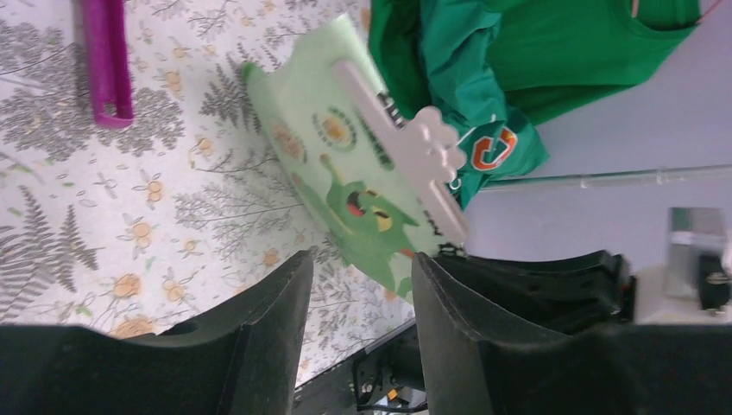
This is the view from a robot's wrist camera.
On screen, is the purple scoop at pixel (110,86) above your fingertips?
yes
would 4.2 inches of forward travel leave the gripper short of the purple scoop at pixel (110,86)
yes
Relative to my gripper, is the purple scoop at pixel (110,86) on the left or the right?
left
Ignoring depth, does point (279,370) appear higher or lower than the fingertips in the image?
lower
